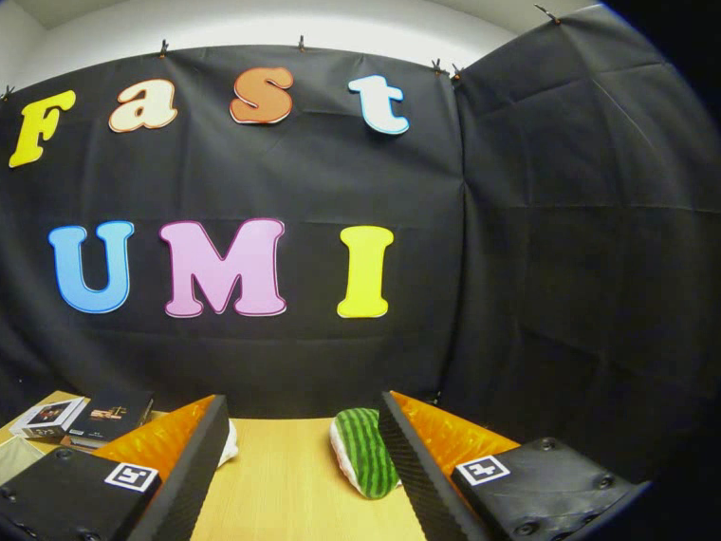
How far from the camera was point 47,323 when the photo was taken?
611mm

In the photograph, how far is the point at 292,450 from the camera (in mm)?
615

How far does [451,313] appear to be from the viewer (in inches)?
43.04

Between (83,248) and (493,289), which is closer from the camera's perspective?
(83,248)

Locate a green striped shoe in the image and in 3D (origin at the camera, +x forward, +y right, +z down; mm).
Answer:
(364, 451), at (486, 24, 380)

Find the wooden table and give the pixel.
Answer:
(287, 528)

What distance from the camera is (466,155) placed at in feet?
3.492

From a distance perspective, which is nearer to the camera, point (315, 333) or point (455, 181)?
point (315, 333)

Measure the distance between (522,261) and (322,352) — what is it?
69.7 cm

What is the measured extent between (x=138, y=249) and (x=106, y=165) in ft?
1.130

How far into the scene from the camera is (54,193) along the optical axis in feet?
1.991

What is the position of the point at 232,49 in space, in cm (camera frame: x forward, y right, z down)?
(76.9, -40.1, -91.7)

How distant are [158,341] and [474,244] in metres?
1.092

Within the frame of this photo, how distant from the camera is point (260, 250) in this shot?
85.4 centimetres

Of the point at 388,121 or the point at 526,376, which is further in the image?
the point at 388,121

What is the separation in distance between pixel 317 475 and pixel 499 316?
75.2 cm

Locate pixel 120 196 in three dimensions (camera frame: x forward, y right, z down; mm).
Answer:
(703, -700, -262)

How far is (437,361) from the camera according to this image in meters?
1.090

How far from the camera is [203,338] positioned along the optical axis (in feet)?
2.640
